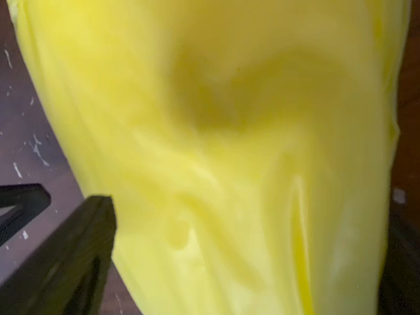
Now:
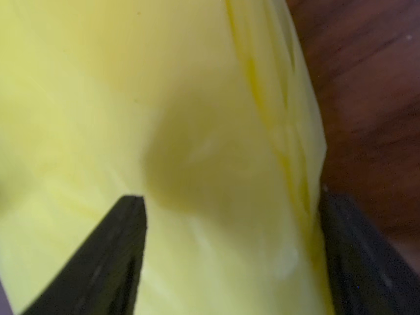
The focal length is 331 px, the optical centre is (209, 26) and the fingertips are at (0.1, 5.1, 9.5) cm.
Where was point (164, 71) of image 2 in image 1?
[272, 40]
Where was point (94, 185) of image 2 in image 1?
[187, 146]
